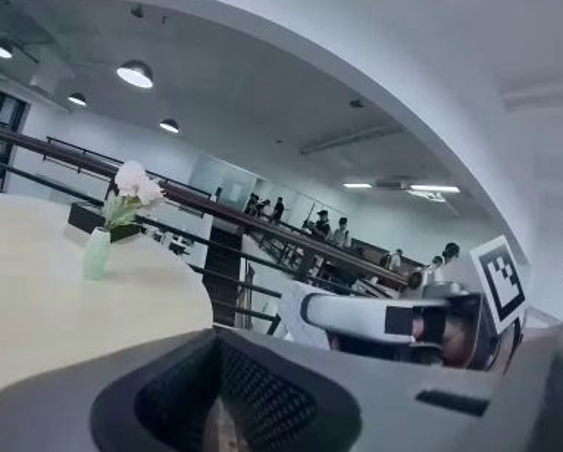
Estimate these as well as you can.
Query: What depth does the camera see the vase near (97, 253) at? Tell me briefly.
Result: 0.39 metres or so.
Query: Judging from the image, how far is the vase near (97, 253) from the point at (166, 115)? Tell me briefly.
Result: Just about 5.55 metres.
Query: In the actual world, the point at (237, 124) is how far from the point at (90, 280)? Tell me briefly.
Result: About 5.55 metres apart.
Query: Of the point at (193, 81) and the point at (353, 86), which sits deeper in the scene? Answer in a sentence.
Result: The point at (193, 81) is deeper.
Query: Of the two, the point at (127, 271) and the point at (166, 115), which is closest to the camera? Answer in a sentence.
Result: I'd say the point at (127, 271).
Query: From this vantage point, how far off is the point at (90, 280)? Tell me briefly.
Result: Around 0.39 metres.
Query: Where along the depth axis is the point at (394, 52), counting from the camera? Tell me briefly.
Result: 1.47 metres.
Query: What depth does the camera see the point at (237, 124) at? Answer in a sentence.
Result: Its depth is about 5.20 metres.
